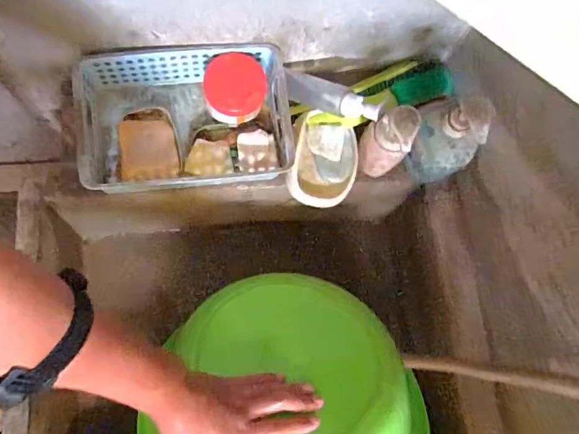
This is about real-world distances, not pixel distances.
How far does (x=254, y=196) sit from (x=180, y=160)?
4.87 inches

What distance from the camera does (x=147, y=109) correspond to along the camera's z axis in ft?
2.079

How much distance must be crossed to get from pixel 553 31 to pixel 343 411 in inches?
16.15

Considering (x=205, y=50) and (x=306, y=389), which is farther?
(x=205, y=50)

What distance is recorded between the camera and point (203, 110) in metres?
0.649

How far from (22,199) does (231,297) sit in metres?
0.308

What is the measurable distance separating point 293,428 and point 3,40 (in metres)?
0.560

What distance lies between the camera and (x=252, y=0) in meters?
0.556

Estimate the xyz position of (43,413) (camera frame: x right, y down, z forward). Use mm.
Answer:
(-295, 235, 543)

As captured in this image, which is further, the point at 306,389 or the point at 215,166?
the point at 215,166

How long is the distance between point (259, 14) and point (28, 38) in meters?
0.283

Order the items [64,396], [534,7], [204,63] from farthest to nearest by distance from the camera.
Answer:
[204,63] > [64,396] > [534,7]

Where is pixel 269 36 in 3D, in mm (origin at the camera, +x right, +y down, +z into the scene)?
(-26, -232, 603)

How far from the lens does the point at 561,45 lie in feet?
0.826

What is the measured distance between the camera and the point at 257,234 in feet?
2.709

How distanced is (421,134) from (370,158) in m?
0.070

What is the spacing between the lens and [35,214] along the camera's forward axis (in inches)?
24.22

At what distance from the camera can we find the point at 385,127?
22.46 inches

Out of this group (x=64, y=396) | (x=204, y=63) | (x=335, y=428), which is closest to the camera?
(x=335, y=428)

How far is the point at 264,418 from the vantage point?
477 millimetres

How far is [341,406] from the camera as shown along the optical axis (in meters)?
0.518

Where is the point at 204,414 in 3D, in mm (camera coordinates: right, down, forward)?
(-82, 189, 445)

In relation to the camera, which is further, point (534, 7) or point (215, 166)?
point (215, 166)
